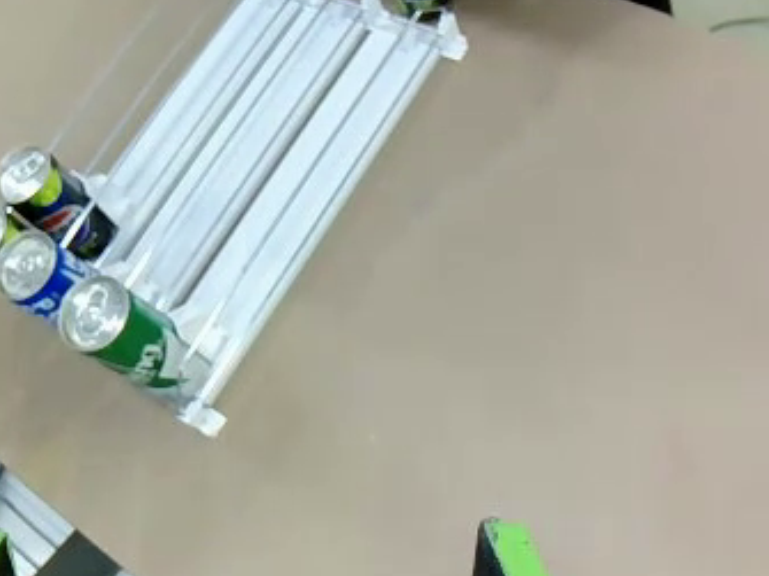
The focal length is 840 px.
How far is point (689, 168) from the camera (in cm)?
55.9
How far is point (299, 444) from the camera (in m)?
0.59
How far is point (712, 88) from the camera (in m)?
0.57
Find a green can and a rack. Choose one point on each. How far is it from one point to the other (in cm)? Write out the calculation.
Green can: pixel (109, 324), depth ≈ 51.1 cm
Rack: pixel (230, 159), depth ≈ 69.6 cm
Gap across the image ≈ 14.6 cm
Depth gap = 69.6 - 51.1 = 18.5 cm
Distance = √(gap across the image² + depth gap²) = √(14.6² + 18.5²) = 23.6 cm
